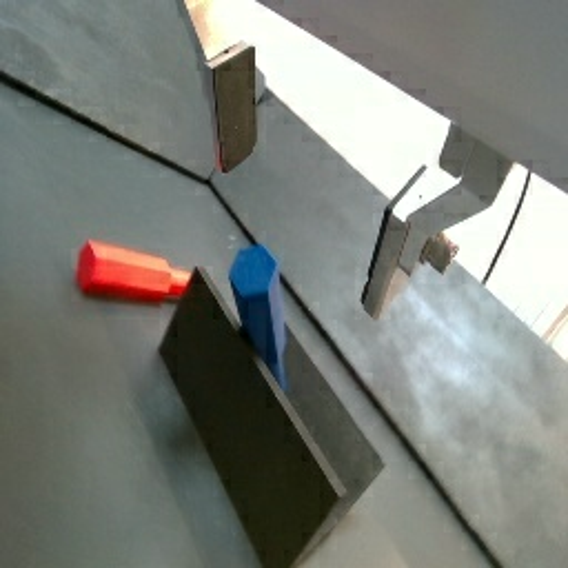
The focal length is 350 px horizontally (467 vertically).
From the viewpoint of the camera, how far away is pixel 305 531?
0.150 m

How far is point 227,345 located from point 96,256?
0.089 m

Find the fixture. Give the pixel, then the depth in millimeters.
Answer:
(265, 444), 165 millimeters

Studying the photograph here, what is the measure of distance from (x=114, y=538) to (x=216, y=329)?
0.085 metres

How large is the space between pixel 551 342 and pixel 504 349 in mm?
99

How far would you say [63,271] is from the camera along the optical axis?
0.676 feet

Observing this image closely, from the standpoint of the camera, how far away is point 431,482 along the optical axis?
33.4 cm

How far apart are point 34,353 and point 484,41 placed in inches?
7.30

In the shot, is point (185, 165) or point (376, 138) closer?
point (185, 165)

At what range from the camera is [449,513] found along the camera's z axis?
316mm

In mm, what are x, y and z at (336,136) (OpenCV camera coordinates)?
(107, -205, 631)

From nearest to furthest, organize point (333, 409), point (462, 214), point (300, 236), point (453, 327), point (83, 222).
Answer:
point (462, 214) < point (333, 409) < point (83, 222) < point (453, 327) < point (300, 236)

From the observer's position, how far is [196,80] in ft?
1.680

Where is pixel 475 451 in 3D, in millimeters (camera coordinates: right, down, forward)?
(197, 123, 341)

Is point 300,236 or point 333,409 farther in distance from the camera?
point 300,236

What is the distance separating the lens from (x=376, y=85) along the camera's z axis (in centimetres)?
58.4

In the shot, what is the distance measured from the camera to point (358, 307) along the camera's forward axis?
0.425 meters

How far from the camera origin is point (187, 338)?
200 millimetres
